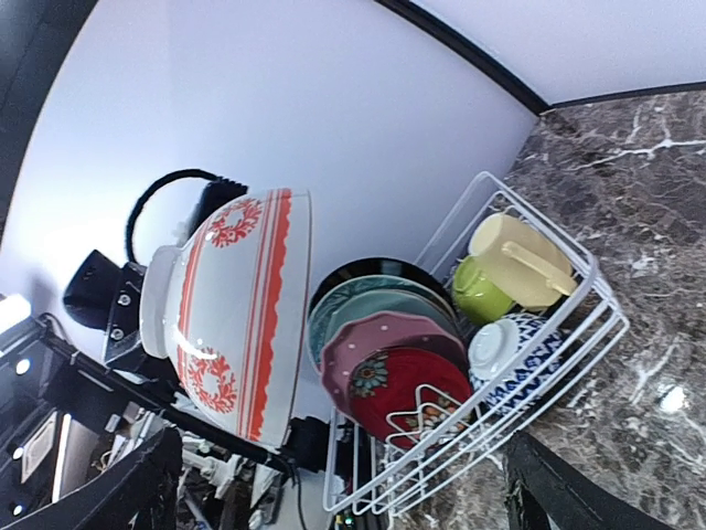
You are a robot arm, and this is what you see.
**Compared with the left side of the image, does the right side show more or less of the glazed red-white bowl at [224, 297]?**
less

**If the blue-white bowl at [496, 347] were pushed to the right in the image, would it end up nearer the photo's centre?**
no

